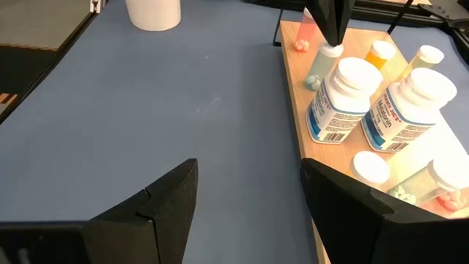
### If objects were handed over in order from the top of the image to the bottom, which of the white cap at (370, 168) or the white-capped medicine bottle at (401, 116) would be handed over first?
(a) the white-capped medicine bottle
(b) the white cap
a

### Starting a slow downward pan at the top of the picture, which would a viewer see before the other: the white cap at (370, 168) or the white-capped medicine bottle at (401, 116)?
(a) the white-capped medicine bottle
(b) the white cap
a

### Were the photo reflected across its horizontal midline, where would the white cap at (370, 168) end up, right or left?
(a) right
(b) left
a

### For the quickest grab of the white-capped medicine bottle at (401, 116), should the gripper parked at the right or left edge of the picture be used?
(a) left
(b) right
b

